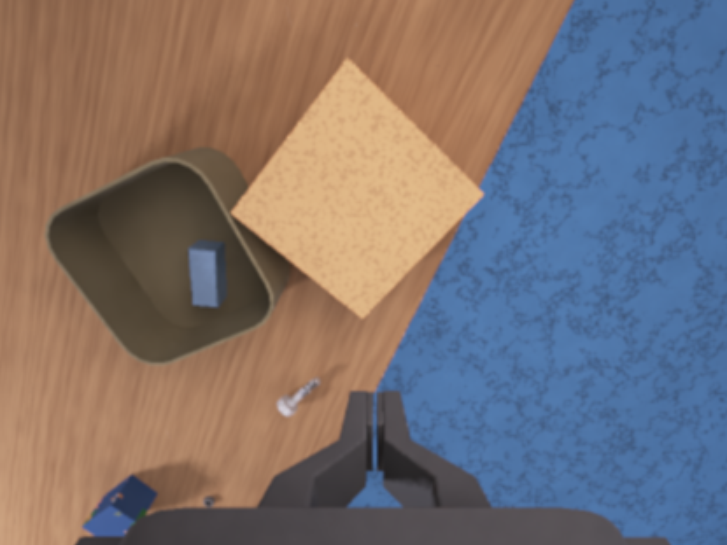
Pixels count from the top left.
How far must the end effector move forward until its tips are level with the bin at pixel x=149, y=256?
345 mm
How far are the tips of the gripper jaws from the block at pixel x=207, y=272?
359 mm
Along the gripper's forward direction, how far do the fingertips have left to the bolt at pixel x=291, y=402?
327 mm
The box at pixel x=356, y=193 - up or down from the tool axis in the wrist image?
up
